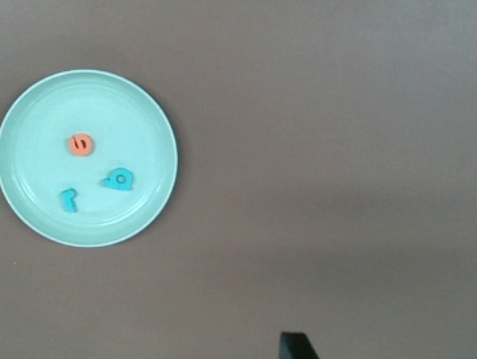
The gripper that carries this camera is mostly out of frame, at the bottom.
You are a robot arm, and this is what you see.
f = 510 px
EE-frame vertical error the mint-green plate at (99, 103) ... Up: 3 inches.
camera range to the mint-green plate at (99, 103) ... 22 inches.
